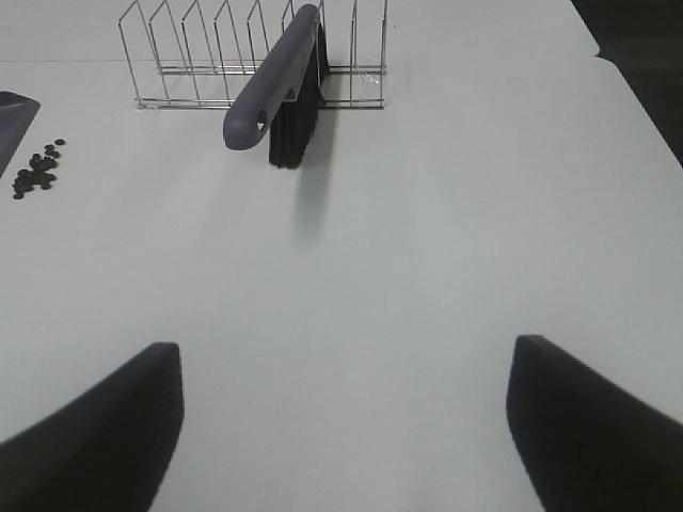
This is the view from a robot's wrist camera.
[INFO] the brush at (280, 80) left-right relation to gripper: left
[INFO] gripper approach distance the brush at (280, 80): 14.7 inches
